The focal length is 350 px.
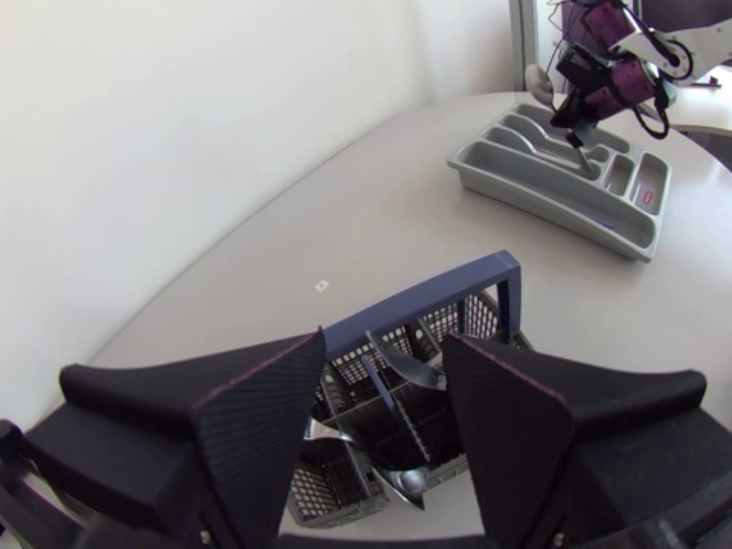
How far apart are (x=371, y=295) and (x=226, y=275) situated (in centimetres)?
27.1

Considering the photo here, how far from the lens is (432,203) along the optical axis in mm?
560

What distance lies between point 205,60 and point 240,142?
0.578 feet

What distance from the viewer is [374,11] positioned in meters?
0.62

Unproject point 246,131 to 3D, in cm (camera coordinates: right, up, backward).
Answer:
(-23.1, 26.6, -59.0)

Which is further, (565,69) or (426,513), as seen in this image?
(565,69)

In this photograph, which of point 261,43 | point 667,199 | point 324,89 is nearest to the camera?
point 667,199

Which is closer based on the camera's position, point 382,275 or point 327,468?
point 327,468

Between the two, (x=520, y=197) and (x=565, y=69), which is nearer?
(x=565, y=69)

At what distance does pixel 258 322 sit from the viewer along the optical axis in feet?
1.60

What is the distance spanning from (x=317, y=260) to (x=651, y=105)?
38.00 inches

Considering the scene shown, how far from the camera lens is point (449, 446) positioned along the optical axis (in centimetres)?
31.6

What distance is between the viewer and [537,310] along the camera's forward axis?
38.9 cm

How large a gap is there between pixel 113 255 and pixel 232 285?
242 mm

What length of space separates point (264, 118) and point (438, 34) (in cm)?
56.7

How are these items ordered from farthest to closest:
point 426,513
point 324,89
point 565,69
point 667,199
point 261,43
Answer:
point 324,89 > point 261,43 > point 667,199 > point 565,69 > point 426,513

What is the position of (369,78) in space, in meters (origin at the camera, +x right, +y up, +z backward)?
(0.005, 0.456, -0.715)

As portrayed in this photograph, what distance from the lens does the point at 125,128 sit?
1.407 ft

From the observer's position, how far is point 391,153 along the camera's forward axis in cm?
69.0

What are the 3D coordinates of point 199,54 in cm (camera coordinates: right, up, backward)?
(-29.2, 36.7, -45.1)

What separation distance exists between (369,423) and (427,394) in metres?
0.06

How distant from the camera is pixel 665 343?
30.0 centimetres

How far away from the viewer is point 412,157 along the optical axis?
2.171ft
